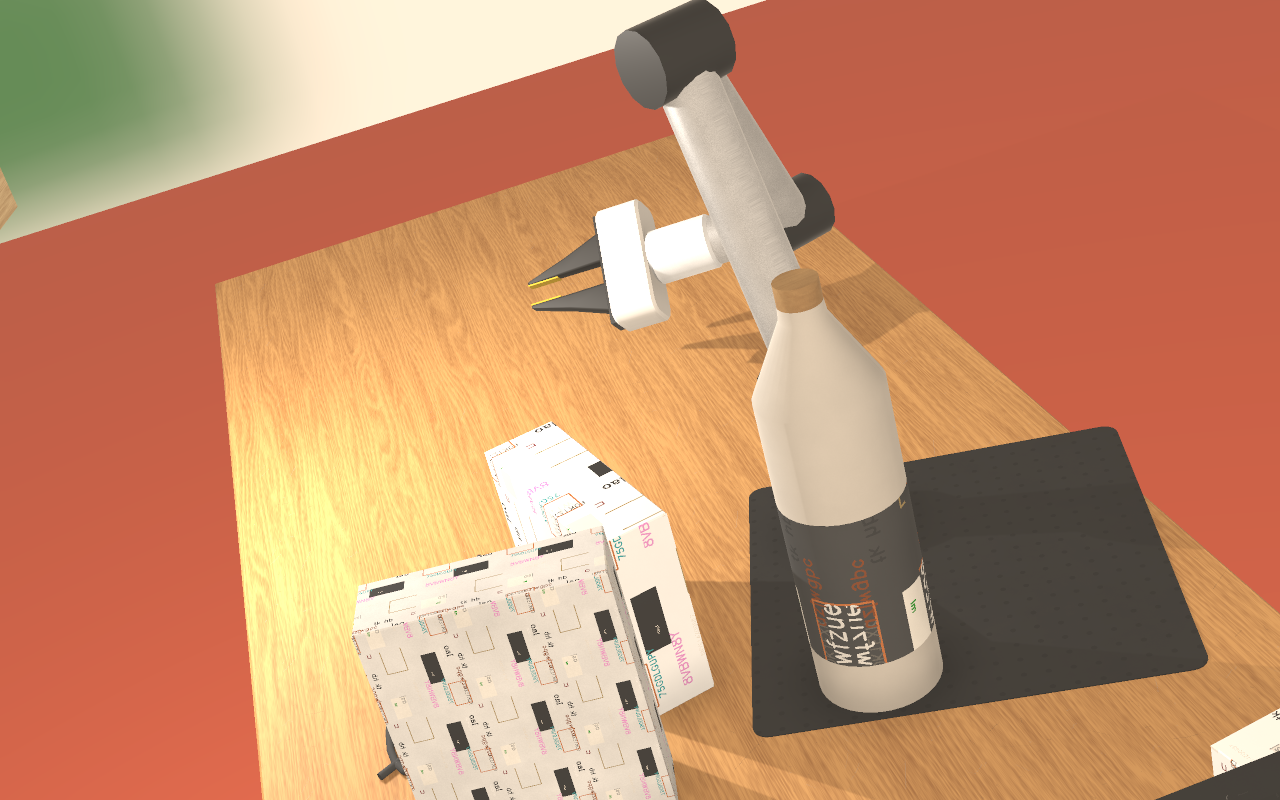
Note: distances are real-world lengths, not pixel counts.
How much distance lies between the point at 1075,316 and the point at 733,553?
2066 millimetres

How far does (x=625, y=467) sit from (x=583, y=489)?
0.327 meters

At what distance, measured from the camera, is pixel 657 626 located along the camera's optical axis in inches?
46.52

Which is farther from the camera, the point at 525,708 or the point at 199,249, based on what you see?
the point at 199,249

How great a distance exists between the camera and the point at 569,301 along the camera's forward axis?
1611 mm

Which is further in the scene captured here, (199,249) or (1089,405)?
(199,249)

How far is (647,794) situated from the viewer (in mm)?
1103

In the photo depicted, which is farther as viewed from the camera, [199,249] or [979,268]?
[199,249]

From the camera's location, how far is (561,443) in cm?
127.7

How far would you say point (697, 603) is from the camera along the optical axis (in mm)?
1320

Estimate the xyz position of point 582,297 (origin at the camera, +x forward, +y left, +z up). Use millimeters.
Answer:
(1606, 55, 98)

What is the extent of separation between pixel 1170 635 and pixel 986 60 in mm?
3736

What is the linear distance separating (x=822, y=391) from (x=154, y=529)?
2.626m

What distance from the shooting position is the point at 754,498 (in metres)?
1.433

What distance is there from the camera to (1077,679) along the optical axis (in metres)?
1.134

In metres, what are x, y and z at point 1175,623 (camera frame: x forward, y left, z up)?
(1.160, -0.368, -0.154)

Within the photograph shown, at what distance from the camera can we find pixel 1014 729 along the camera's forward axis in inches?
43.62
